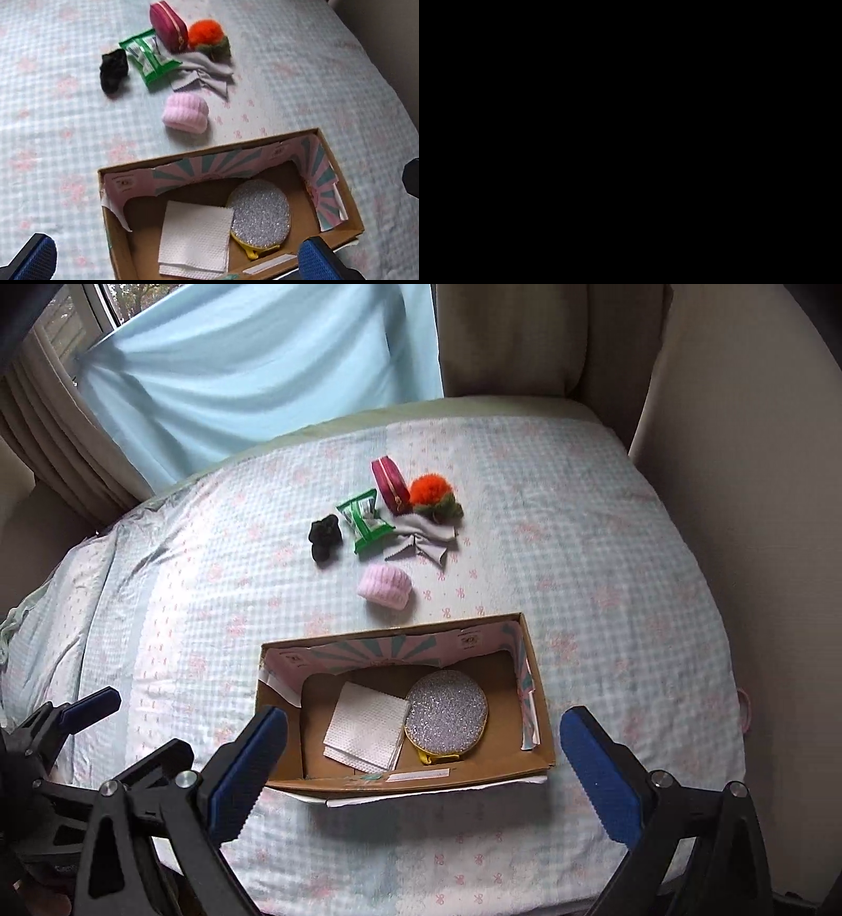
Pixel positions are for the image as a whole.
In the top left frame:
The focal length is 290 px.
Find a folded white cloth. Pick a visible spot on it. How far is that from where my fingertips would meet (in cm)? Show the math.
Where the fingertips would meet: pixel (178, 230), depth ≈ 13.1 cm
Folded white cloth: pixel (195, 241), depth ≈ 39.6 cm
Forward = object depth − fingertip depth = 39.6 − 13.1 = 26.5 cm
Right of the fingertips ≈ 2.3 cm
Down from the fingertips ≈ 8.7 cm
Total distance = √(forward² + right² + down²) = √(26.5² + 2.3² + 8.7²) = 28.0 cm
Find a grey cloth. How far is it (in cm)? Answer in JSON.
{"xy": [204, 71], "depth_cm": 52.5}
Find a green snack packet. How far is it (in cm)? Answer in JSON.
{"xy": [149, 56], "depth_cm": 49.1}
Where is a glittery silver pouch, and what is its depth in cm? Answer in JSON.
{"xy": [260, 217], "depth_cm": 40.2}
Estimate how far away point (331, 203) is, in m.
0.382
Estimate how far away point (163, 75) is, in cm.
52.3
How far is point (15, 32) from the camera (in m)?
0.538
